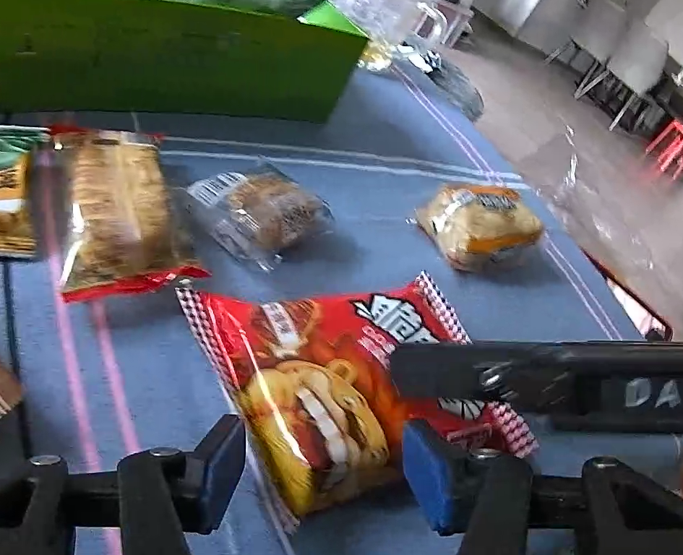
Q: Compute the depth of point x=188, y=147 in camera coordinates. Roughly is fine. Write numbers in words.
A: Twenty-eight centimetres
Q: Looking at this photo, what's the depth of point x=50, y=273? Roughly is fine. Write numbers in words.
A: Eighteen centimetres
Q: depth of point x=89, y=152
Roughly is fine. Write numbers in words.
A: Twenty-one centimetres
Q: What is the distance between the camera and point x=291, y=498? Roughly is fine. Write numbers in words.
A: Fifteen centimetres
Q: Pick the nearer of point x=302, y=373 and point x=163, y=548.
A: Point x=163, y=548
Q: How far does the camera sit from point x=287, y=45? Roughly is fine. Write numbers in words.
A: Thirty centimetres
